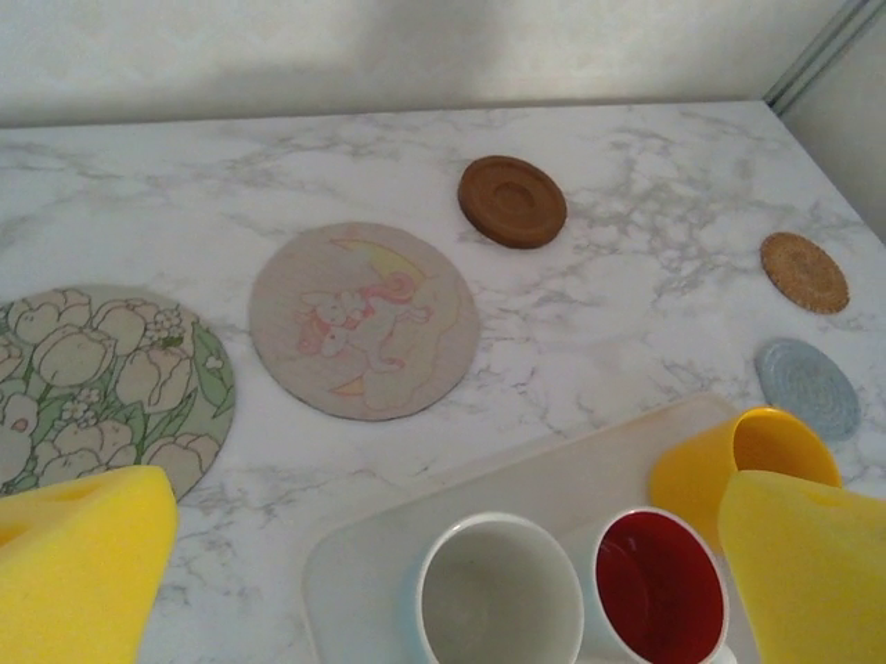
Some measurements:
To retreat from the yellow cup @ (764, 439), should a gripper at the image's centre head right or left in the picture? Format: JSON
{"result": "left"}
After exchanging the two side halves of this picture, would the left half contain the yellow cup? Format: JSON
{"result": "yes"}
